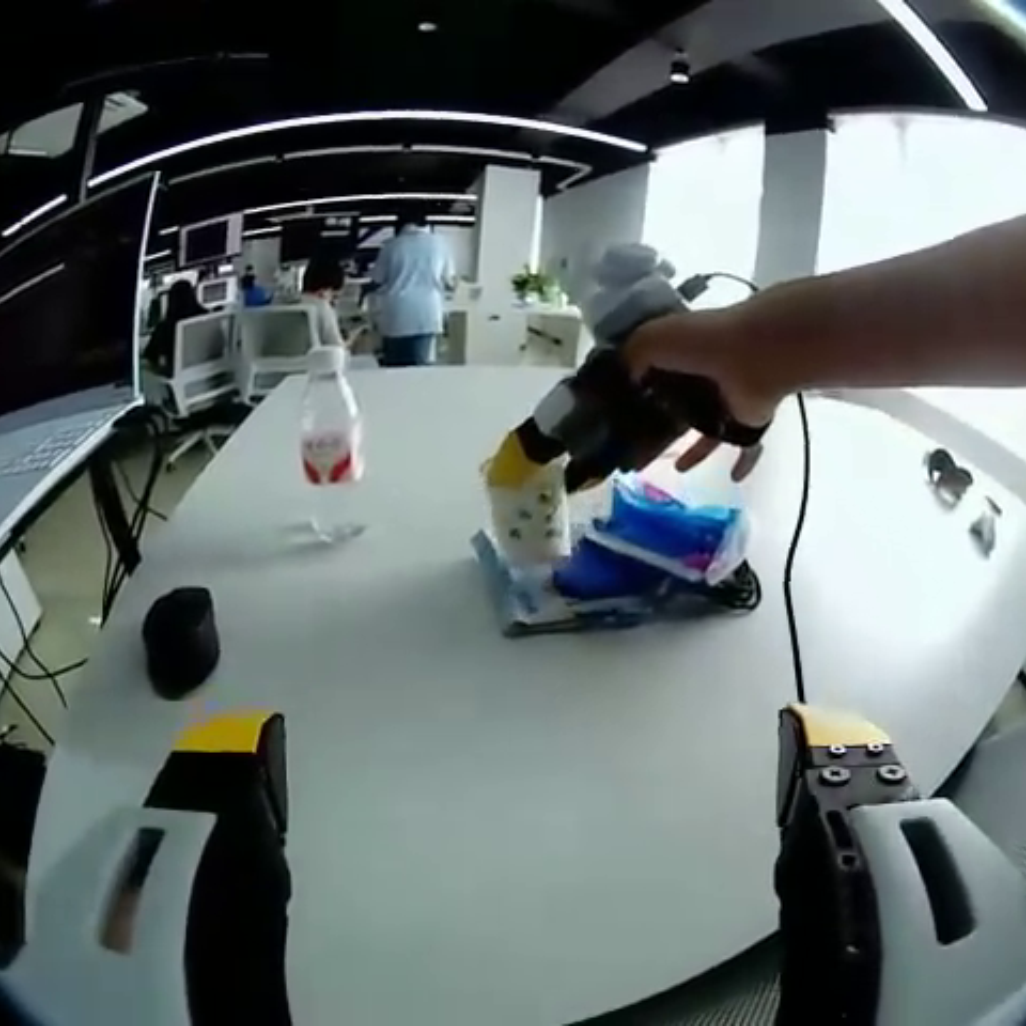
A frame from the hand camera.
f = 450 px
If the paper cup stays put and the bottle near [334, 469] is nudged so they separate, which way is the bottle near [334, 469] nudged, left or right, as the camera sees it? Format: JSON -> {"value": "left"}
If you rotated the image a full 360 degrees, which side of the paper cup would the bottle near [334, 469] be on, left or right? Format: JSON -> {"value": "left"}
